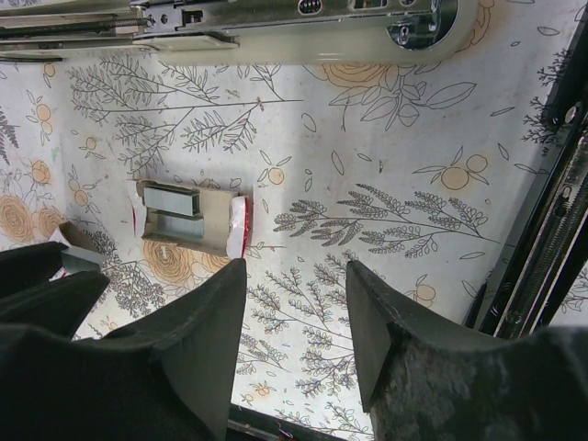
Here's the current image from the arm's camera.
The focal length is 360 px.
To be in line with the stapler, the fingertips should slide 49 millimetres to the left.
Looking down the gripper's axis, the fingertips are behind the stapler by 87 millimetres.
